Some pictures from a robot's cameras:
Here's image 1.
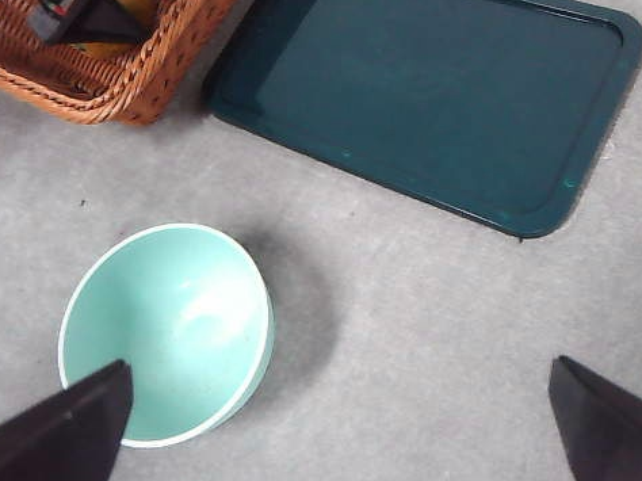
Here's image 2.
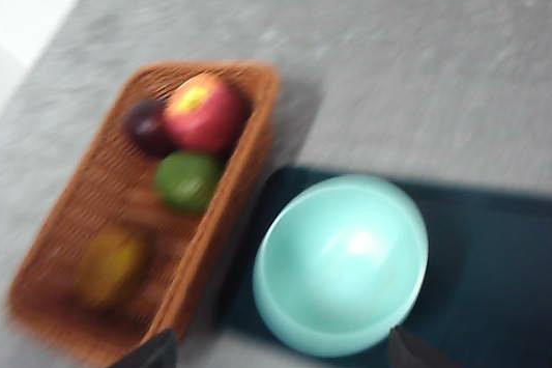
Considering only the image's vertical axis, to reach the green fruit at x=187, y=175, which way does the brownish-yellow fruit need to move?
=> Up
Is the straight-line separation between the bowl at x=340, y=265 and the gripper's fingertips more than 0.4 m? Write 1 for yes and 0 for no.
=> 0
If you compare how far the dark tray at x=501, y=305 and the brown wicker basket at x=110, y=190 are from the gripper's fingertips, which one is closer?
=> The dark tray
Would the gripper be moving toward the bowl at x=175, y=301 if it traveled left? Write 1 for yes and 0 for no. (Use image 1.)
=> 1
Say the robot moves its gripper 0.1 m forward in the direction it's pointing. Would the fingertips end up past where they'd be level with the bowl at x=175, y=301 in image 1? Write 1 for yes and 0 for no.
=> 0
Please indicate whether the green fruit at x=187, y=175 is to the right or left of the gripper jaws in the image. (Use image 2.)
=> Left
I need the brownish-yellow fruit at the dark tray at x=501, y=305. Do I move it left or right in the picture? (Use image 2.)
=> Right
